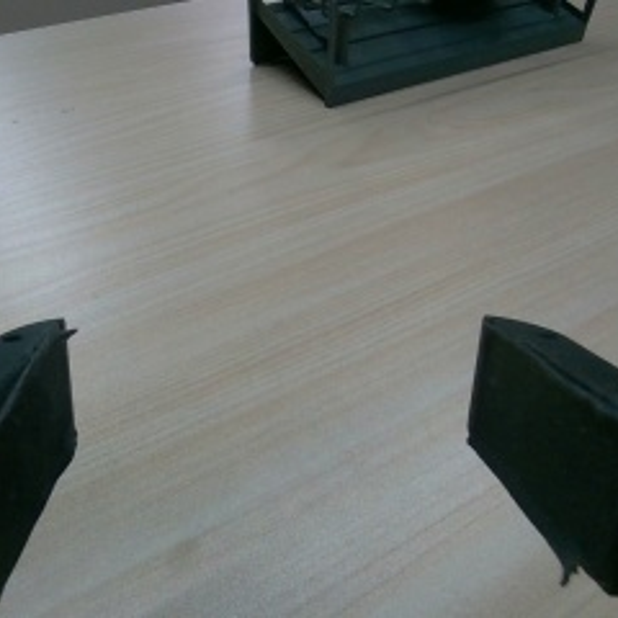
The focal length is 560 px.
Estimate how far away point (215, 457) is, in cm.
17.9
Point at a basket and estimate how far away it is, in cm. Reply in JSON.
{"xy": [415, 42], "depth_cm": 38.7}
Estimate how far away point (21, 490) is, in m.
0.080
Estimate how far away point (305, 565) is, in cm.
15.3
